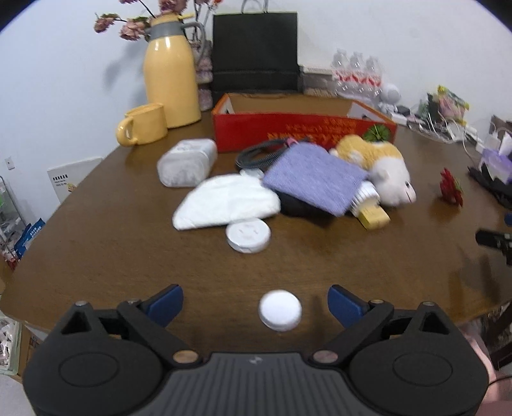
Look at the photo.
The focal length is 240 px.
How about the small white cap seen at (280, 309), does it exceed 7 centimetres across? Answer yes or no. no
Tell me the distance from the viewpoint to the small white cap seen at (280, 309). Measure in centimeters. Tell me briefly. Around 16.2 centimetres.
